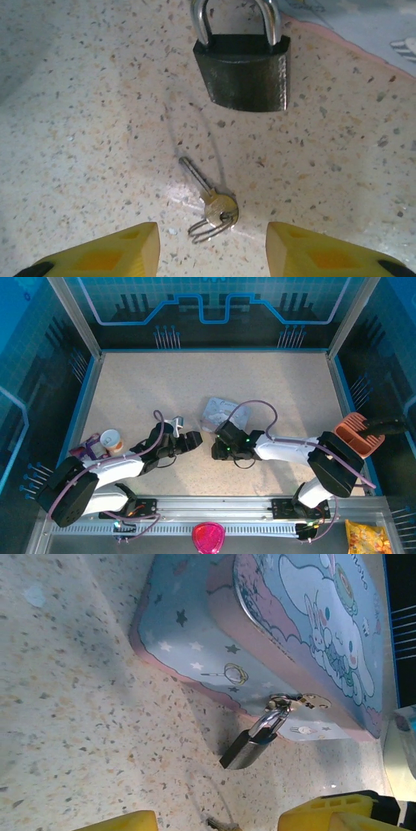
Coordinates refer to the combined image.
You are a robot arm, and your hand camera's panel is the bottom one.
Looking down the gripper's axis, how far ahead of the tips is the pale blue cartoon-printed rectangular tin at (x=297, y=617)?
71 millimetres.
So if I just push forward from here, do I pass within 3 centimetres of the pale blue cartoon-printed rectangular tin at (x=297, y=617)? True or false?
False.
